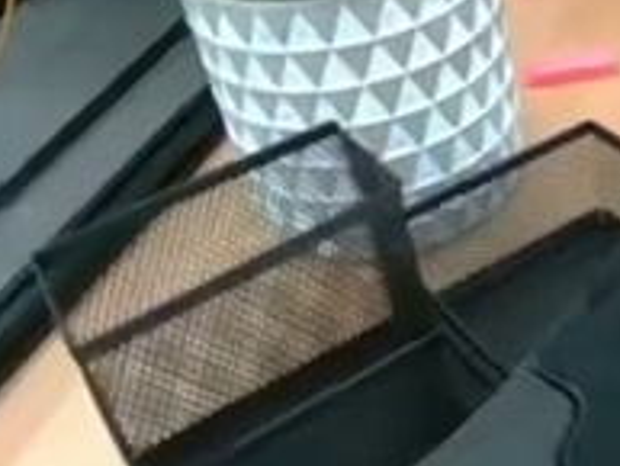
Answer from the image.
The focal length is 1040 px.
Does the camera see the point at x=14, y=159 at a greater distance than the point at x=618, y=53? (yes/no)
Yes

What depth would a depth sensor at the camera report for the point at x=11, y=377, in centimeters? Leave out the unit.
45.5

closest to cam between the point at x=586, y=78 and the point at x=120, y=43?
point at x=586, y=78

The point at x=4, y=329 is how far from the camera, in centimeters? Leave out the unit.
45.6

